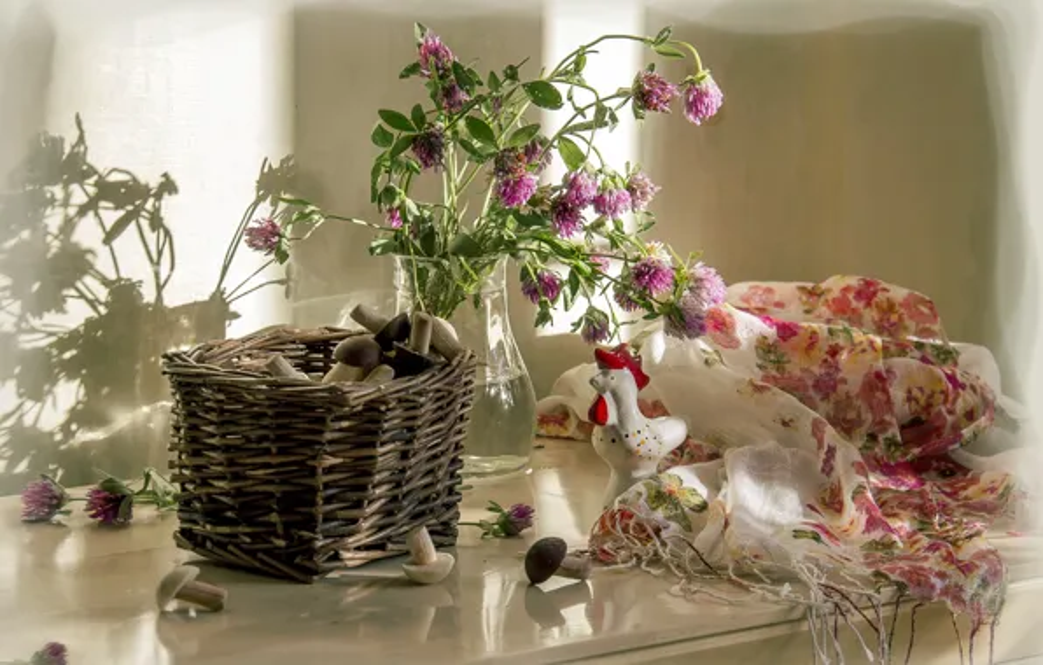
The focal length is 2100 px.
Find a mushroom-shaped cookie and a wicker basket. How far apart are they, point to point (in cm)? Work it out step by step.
Mushroom-shaped cookie: pixel (189, 590), depth: about 115.3 cm
Wicker basket: pixel (310, 454), depth: about 117.1 cm
Offset in the image plane: about 9.8 cm
Depth offset = 117.1 - 115.3 = 1.8 cm
Total distance = sqrt(offset in the image plane^2 + depth offset^2) = sqrt(9.8^2 + 1.8^2) = 10.0 cm
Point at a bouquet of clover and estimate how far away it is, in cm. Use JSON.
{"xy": [517, 200], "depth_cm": 128.9}
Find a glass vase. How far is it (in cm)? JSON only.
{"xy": [490, 349], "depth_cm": 140.3}
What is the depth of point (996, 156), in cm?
162.7
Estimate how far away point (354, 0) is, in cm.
146.4
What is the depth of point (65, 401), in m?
1.38
